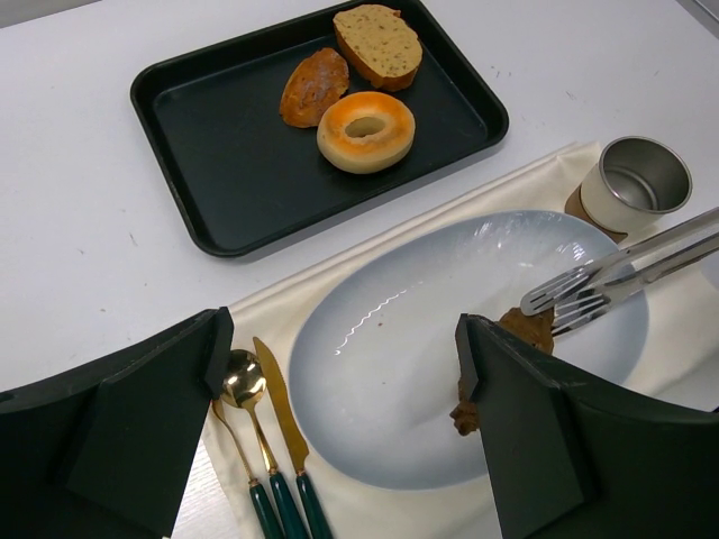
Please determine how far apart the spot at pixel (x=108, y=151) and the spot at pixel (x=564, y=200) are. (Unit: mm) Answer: About 462 mm.
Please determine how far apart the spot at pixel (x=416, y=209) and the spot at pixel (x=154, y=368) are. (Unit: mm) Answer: About 363 mm.
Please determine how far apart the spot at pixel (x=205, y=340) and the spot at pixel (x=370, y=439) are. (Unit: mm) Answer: About 247 mm.
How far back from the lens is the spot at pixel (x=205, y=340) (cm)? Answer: About 13.3 cm.
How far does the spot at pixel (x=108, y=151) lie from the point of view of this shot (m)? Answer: About 0.439 m.
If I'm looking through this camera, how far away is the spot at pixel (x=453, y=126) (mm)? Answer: About 477 mm.
